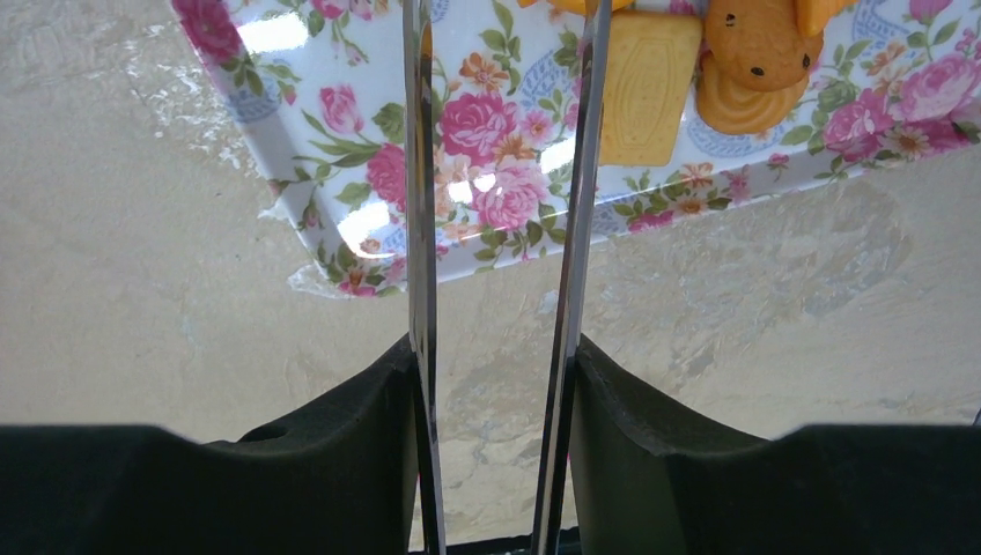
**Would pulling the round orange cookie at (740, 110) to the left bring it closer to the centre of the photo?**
yes

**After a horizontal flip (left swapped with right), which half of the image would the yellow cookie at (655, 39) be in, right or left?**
left

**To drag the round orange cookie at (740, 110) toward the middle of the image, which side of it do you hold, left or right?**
left

